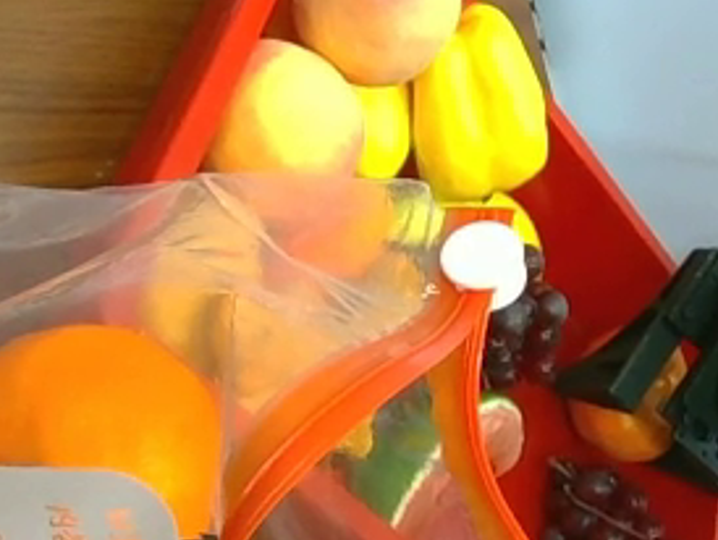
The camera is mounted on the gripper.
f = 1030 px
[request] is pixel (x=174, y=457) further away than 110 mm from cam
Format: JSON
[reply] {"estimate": true}
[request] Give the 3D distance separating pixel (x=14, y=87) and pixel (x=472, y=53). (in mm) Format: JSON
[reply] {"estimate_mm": 209}
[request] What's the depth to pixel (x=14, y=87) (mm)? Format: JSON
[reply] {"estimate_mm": 412}
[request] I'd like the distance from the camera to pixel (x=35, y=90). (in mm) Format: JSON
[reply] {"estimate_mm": 419}
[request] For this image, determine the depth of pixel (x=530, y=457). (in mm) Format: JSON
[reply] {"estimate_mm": 614}
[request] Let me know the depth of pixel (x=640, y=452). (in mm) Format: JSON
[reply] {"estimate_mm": 604}
